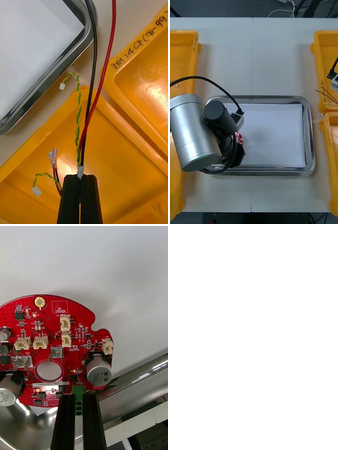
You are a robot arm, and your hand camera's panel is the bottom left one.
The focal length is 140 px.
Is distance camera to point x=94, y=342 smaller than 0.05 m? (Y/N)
N
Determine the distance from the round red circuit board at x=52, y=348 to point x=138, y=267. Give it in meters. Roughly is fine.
around 0.09 m
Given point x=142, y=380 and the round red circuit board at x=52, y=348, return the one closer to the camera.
the round red circuit board at x=52, y=348
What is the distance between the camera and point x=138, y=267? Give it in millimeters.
around 110 mm
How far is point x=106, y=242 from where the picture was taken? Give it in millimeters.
around 100 mm
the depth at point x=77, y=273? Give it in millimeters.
around 104 mm
